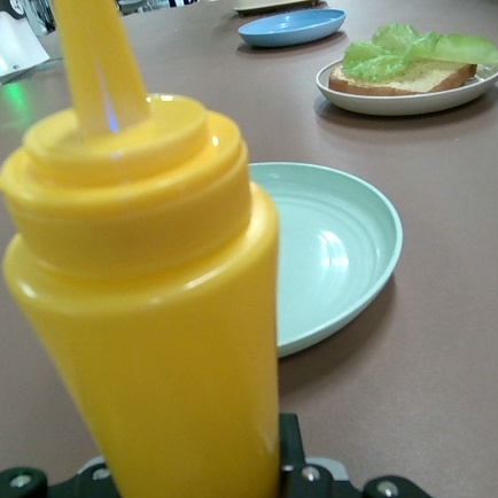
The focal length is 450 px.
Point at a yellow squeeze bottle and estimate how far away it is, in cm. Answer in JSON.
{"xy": [140, 258], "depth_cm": 6.7}
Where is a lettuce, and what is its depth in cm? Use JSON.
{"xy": [398, 45], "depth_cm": 50.4}
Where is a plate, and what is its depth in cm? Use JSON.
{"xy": [340, 226], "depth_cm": 29.4}
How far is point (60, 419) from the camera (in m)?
0.217
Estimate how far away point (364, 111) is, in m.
0.454
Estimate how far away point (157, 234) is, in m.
0.066
